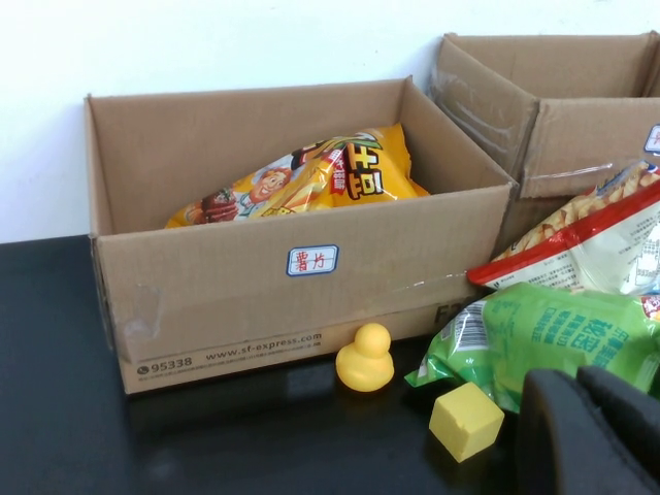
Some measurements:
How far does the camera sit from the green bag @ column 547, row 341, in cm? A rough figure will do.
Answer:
That's 43 cm.
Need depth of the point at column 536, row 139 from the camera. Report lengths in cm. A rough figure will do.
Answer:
The depth is 50 cm.
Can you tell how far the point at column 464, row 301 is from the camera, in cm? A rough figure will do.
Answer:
Somewhere near 55 cm.
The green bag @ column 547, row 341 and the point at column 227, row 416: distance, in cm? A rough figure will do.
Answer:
Just about 24 cm.
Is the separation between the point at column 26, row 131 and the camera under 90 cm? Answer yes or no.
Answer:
Yes
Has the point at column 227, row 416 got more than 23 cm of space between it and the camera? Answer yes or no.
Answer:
Yes
